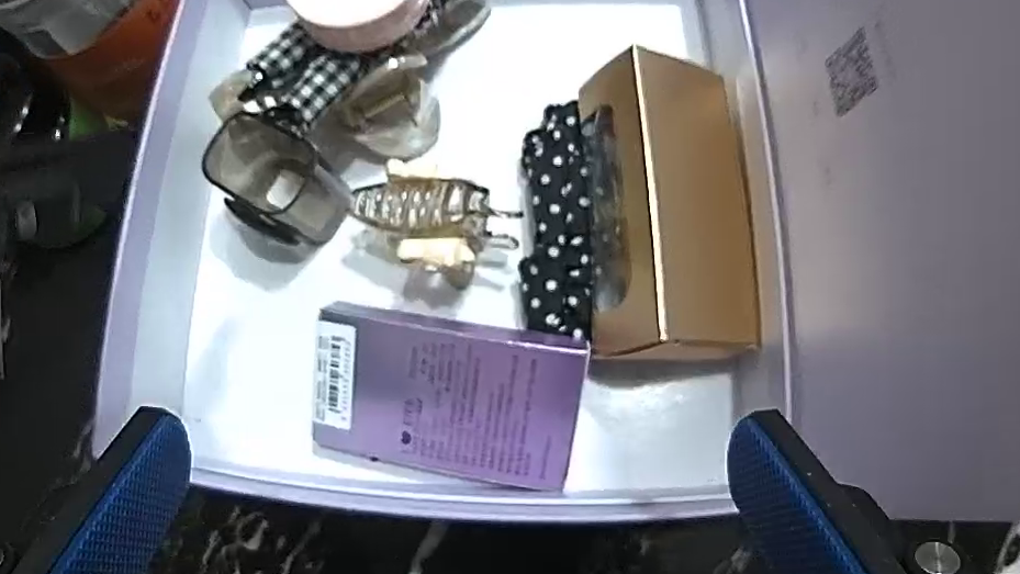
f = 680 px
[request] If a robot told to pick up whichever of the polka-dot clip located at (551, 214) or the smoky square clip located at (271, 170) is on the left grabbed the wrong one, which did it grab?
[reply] the polka-dot clip
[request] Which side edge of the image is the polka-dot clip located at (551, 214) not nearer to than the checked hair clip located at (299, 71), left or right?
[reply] left
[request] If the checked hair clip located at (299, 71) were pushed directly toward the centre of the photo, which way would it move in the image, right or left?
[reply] right
